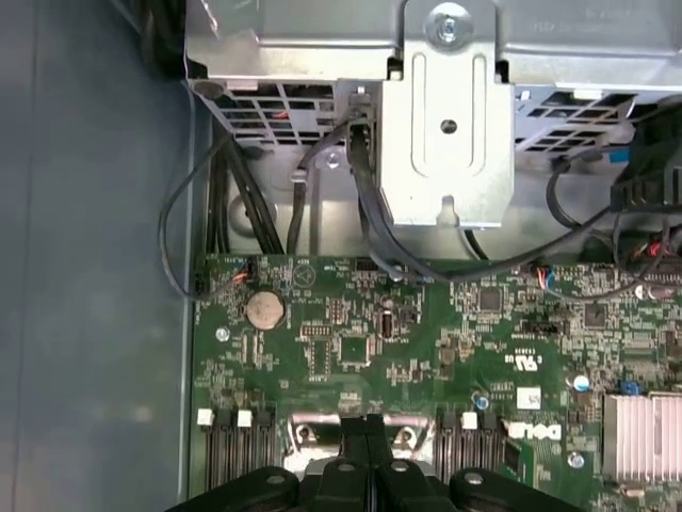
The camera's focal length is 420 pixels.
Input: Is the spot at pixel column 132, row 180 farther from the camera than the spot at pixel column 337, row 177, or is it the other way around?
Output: The spot at pixel column 337, row 177 is further.
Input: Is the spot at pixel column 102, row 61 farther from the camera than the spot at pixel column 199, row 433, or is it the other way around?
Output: The spot at pixel column 199, row 433 is further.
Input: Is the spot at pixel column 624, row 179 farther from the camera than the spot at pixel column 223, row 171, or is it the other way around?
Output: The spot at pixel column 223, row 171 is further.
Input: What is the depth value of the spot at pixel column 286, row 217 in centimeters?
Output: That's 25.0 centimetres.
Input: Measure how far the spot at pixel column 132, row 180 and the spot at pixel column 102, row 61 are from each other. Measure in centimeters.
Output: Roughly 4.3 centimetres.
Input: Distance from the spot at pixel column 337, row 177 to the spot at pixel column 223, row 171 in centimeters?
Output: Roughly 6.7 centimetres.
